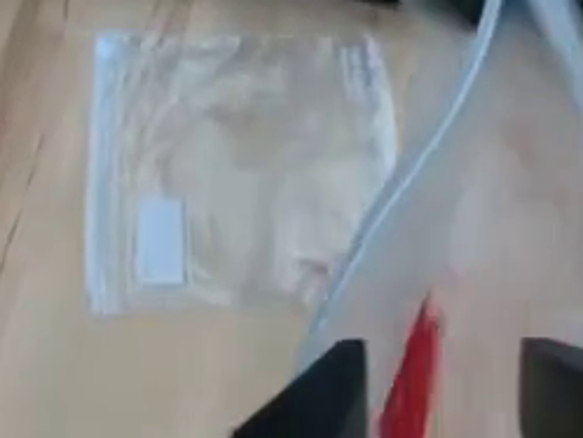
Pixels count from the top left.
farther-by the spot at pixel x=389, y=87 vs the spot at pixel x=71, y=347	8.7 cm
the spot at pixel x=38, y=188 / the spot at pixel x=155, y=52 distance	9.8 cm
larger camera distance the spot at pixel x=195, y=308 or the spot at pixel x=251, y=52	the spot at pixel x=251, y=52
